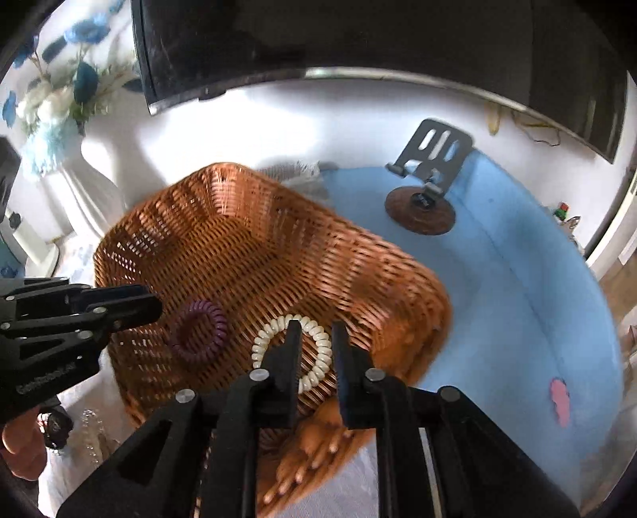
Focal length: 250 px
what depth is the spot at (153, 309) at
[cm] Around 12.8 centimetres
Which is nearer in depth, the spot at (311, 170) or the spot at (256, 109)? The spot at (256, 109)
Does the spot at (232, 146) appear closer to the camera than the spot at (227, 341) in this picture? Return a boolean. False
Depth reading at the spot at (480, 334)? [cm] Around 17.8 centimetres
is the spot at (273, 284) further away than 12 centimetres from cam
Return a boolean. True
